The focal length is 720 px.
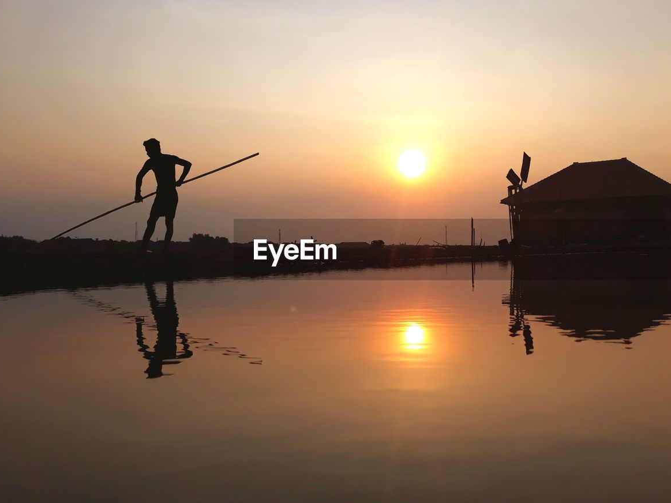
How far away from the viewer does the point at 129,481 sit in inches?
141

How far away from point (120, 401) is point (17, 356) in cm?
255

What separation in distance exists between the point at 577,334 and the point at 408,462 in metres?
5.53

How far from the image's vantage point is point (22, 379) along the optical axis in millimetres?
6123

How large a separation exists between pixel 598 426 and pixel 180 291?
41.2 ft

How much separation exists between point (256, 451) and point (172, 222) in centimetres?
1306

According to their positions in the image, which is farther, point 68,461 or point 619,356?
point 619,356

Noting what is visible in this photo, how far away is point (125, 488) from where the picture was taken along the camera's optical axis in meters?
3.49

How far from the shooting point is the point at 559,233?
55158 millimetres

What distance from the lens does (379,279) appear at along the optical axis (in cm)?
2104

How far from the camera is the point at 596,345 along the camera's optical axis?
781cm

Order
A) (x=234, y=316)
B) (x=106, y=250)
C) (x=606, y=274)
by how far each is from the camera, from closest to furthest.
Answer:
(x=234, y=316), (x=606, y=274), (x=106, y=250)

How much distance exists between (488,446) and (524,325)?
5866 mm

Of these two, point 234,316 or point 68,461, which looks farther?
point 234,316

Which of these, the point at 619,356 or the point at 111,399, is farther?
the point at 619,356

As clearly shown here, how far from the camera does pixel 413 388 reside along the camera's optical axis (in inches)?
226

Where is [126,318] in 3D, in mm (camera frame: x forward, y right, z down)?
(10574, -3071, 981)

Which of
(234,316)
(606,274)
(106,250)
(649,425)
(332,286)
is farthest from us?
(106,250)

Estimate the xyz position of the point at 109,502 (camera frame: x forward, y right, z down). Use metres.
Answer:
(3.31, -1.04, 1.15)

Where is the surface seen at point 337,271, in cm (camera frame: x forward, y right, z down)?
(2543, 6, 73)

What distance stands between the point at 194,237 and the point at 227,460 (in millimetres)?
57034

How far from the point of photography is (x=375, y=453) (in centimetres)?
401

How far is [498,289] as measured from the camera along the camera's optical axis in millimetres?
16644
